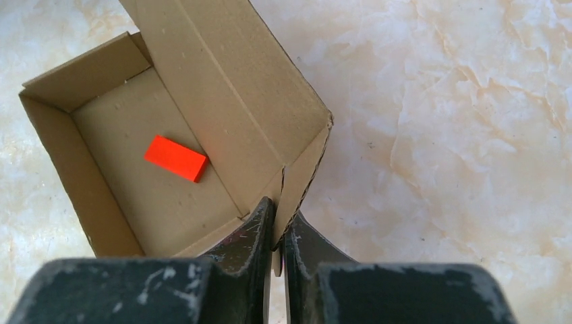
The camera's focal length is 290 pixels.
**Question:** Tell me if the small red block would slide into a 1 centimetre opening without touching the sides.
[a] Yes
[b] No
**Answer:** [b] No

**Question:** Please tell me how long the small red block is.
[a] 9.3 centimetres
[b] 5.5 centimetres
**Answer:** [b] 5.5 centimetres

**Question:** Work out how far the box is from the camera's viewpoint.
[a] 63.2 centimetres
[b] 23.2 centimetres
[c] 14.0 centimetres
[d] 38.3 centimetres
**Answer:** [c] 14.0 centimetres

